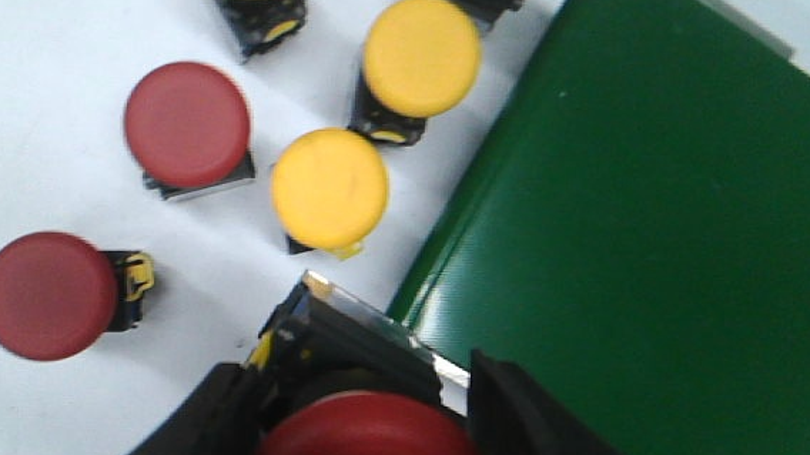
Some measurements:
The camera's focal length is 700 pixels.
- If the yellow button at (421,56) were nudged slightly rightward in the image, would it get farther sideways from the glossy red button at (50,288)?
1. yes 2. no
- 1.
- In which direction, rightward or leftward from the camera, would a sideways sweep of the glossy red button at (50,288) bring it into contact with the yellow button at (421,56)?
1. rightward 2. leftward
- 1.
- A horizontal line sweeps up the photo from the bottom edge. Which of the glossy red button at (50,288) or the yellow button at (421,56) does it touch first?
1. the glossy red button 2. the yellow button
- 1.
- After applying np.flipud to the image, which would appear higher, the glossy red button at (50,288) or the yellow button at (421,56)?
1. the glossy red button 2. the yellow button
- 1.
